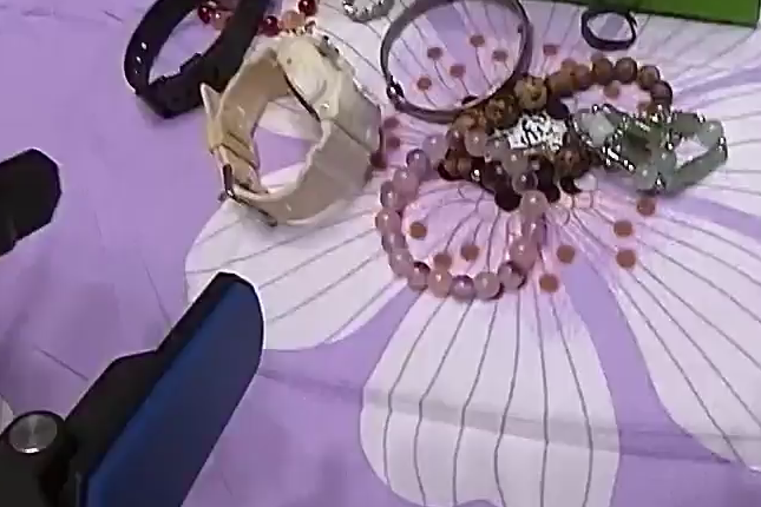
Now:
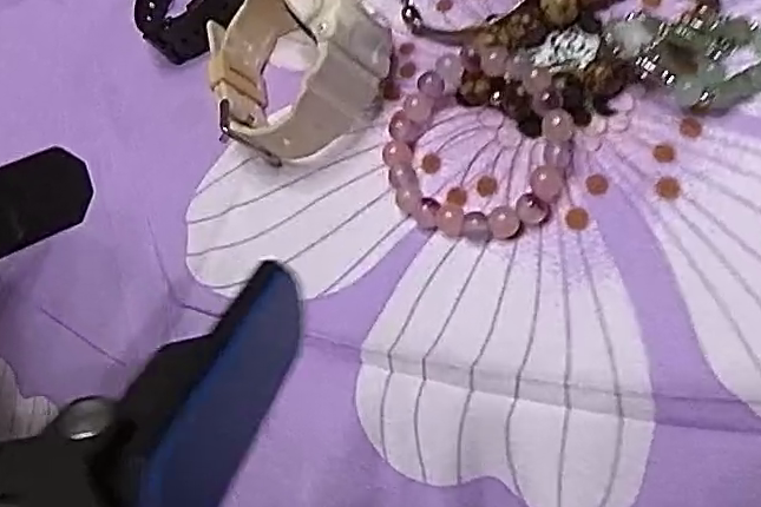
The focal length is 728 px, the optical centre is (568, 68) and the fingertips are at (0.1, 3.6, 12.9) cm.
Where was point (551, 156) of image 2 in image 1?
[529, 230]
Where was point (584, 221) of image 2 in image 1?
[555, 284]
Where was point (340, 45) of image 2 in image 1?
[341, 125]
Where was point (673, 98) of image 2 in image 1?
[630, 181]
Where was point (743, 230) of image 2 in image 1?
[690, 295]
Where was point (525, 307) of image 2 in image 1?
[507, 357]
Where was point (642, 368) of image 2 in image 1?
[608, 408]
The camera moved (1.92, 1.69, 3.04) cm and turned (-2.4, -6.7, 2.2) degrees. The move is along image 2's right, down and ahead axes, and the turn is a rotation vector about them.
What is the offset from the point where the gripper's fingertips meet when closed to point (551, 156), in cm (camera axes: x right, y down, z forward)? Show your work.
Match in image 1: (529, 230)
Lens distortion: small
With the camera's turn undone = (529, 230) rotated by (2.4, 6.7, -2.2) degrees = (620, 198)
Disparity in x = 620 - 551 = 69 px
Pixels from centre = 620 - 568 = 52 px
Depth = (focal length × move right - pixels from centre × move ahead) / disparity = (728 × 1.92 - 52 × 3.04) / 69 = (1397.76 - 158.08) / 69 = 1239.68 / 69 = 18.0 cm
Right of the camera = (x - centre x) × depth / focal length = (551 - 568) × 18.0 / 728 = -0.4 cm
Down from the camera = (y - centre y) × depth / focal length = (156 - 68) × 18.0 / 728 = 2.2 cm
From the fingertips = (right, down, depth) - fingertips = (-0.4, 2.2, 18.0) - (0.1, 3.6, 12.9) = (-0.5, -1.4, 5.1) cm
Would the fingertips close on that exact spot? no
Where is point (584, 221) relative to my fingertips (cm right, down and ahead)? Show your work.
Match in image 1: (555, 284)
Lens distortion: small
With the camera's turn undone = (555, 284) rotated by (2.4, 6.7, -2.2) degrees = (648, 251)
Disparity in x = 648 - 584 = 64 px
Pixels from centre = 648 - 568 = 80 px
Depth = (focal length × move right - pixels from centre × move ahead) / disparity = (728 × 1.92 - 80 × 3.04) / 64 = (1397.76 - 243.2) / 64 = 1154.56 / 64 = 18.0 cm
Right of the camera = (x - centre x) × depth / focal length = (584 - 568) × 18.0 / 728 = 0.4 cm
Down from the camera = (y - centre y) × depth / focal length = (221 - 68) × 18.0 / 728 = 3.8 cm
From the fingertips = (right, down, depth) - fingertips = (0.4, 3.8, 18.0) - (0.1, 3.6, 12.9) = (0.3, 0.2, 5.1) cm
Would the fingertips close on that exact spot? no
